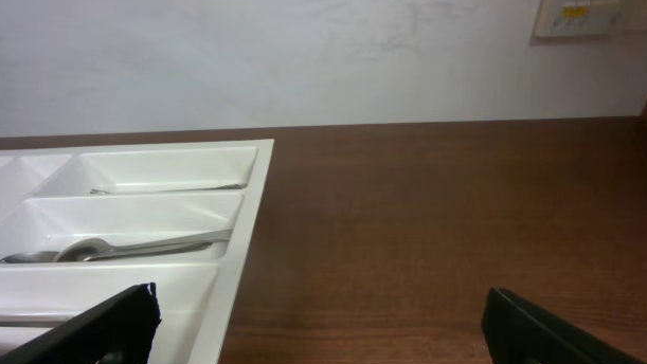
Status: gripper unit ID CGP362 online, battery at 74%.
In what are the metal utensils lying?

The metal utensils are lying in the white compartmented tray.

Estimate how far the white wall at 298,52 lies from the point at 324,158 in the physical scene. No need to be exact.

approximately 0.18 m

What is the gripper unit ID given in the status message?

The gripper unit ID is CGP362.

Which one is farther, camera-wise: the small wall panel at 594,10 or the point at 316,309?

the small wall panel at 594,10

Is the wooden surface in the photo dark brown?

Yes, the wooden surface is dark brown.

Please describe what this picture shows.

The picture shows a dark brown wooden surface against a pale wall, with a white compartmented tray of metal utensils on the left and two black gripper fingers at the lower edge.

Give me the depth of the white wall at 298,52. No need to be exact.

approximately 0.55 m

